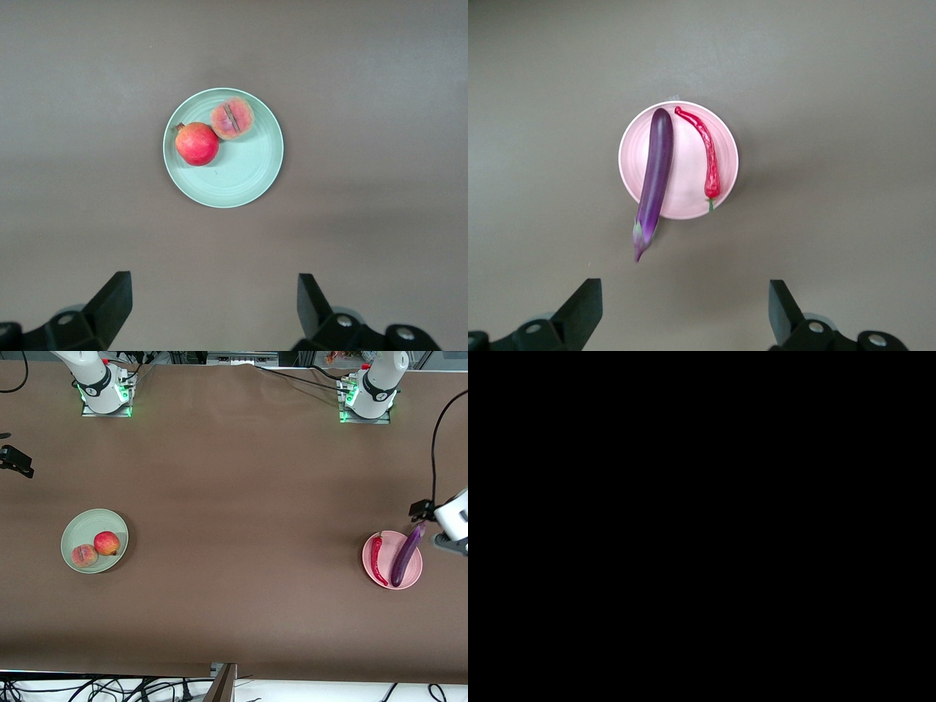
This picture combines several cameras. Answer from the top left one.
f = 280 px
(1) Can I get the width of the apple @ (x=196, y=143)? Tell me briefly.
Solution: About 2.9 inches across.
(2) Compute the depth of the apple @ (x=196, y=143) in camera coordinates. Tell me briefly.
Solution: 18.9 inches.
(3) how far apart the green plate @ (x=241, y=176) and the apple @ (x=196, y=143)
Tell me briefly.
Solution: Roughly 5.0 inches in a straight line.
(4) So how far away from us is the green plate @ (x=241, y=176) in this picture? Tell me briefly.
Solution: Roughly 22.1 inches from the viewpoint.
